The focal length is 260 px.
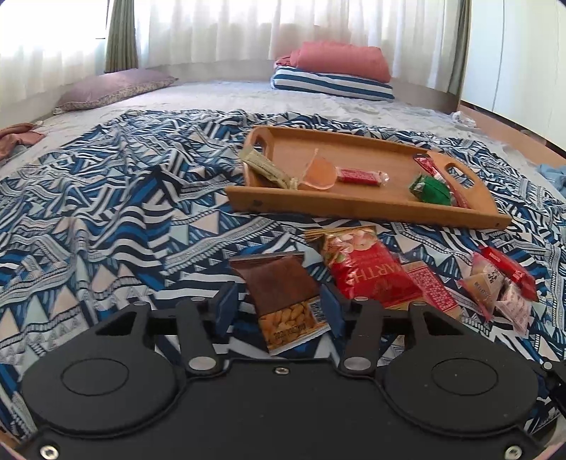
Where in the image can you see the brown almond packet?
[283,297]

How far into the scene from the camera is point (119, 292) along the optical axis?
147 mm

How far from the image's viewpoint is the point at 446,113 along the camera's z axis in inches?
59.82

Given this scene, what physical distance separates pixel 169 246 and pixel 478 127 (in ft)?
5.574

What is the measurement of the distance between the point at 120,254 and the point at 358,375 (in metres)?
0.179

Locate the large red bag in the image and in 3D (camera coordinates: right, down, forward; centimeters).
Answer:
(368,272), at (5.5, 3.2, 16.0)

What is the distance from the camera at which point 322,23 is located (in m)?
1.300

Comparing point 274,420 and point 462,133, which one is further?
point 462,133

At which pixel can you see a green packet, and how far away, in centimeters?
(429,189), 29.1 centimeters

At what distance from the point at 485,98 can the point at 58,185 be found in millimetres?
1820

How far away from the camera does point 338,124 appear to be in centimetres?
63.3

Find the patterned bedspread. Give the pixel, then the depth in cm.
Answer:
[105, 219], 23.3 cm

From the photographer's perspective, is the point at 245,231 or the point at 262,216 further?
the point at 262,216

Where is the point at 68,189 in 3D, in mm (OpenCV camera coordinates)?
(-273, -43, 256)

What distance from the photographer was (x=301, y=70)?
3.891 ft

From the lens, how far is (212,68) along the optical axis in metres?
1.445

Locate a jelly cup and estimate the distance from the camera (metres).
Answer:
[320,173], 0.285 metres

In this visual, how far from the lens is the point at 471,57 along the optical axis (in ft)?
3.606

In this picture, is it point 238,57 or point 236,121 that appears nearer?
point 236,121

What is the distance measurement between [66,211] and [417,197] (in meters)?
0.439

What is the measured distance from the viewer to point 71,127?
60.3 cm

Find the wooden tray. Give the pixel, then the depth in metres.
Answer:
(353, 207), 0.259 metres

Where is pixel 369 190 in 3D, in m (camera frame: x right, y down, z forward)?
(0.110, -0.041, 0.316)
